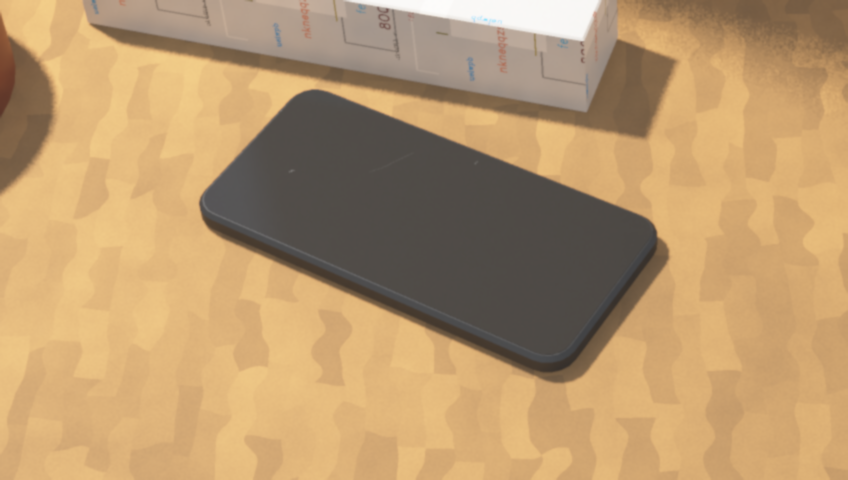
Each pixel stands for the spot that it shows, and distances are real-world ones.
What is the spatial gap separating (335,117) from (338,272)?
74mm

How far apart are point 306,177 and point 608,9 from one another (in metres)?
0.126

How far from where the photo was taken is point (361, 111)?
793 mm

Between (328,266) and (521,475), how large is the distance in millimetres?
106

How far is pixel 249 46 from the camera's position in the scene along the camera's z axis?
32.62 inches

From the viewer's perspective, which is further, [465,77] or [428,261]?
[465,77]

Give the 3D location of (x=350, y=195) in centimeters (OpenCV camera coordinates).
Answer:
(-2.5, -1.5, 76.5)

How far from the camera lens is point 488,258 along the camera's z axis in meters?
0.740

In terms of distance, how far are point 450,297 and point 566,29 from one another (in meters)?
0.110

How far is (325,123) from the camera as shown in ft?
2.593

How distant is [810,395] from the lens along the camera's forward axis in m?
0.700

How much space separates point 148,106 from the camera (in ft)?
2.677

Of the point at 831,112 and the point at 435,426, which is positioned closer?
the point at 435,426

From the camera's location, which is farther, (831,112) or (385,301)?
(831,112)

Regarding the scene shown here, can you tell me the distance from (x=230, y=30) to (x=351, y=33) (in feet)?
0.166

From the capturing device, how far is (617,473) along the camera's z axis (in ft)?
2.248

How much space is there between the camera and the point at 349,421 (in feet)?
2.322

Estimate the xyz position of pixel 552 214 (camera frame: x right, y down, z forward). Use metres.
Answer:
(0.044, -0.009, 0.751)

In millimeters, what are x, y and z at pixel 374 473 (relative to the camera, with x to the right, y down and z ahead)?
(-16, 73, 693)

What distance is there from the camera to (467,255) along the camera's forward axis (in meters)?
0.741

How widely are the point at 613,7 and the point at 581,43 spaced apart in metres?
0.039
